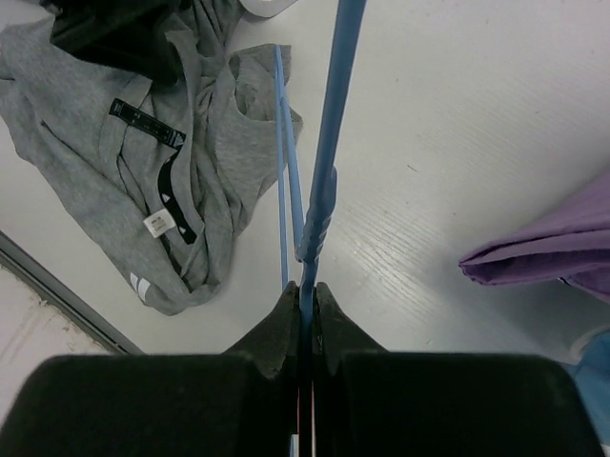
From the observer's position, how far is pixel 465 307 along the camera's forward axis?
304 millimetres

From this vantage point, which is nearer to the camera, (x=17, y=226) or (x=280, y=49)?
(x=280, y=49)

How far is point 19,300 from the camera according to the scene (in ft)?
1.147

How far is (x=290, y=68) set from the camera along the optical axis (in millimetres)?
340

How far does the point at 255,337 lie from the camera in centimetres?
8.9

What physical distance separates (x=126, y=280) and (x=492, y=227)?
0.323 metres

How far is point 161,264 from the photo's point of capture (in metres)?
0.301

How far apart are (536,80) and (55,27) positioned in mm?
358

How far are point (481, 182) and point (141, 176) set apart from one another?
28.2 centimetres

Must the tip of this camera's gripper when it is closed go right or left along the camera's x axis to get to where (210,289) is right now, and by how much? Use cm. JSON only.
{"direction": "left", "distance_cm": 7.8}

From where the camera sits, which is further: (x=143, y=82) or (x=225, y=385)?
(x=143, y=82)

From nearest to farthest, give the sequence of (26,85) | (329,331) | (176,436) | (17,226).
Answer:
1. (176,436)
2. (329,331)
3. (26,85)
4. (17,226)

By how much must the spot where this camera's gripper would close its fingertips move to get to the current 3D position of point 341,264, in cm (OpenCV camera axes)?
(2.9, 0.5, 17.2)

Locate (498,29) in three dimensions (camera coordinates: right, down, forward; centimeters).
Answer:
(16.4, -17.5, 32.3)

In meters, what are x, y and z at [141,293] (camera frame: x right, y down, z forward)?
(-0.142, 0.053, 0.316)

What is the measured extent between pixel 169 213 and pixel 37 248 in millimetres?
163

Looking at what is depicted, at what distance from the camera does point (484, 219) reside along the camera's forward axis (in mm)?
309

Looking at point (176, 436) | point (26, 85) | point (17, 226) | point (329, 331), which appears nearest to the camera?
point (176, 436)

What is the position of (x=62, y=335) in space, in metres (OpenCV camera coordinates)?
(-0.227, 0.096, 0.341)

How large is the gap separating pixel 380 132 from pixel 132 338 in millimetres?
290

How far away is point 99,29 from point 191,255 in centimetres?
16.5

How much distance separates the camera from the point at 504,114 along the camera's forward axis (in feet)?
1.034

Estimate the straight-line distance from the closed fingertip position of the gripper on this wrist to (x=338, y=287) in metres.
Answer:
0.174

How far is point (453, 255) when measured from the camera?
31.0 cm

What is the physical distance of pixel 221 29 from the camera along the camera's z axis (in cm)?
34.5

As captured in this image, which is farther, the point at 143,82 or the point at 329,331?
the point at 143,82

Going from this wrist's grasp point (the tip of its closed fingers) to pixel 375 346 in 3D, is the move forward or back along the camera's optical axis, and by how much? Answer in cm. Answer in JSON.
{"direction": "back", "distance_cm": 6.5}
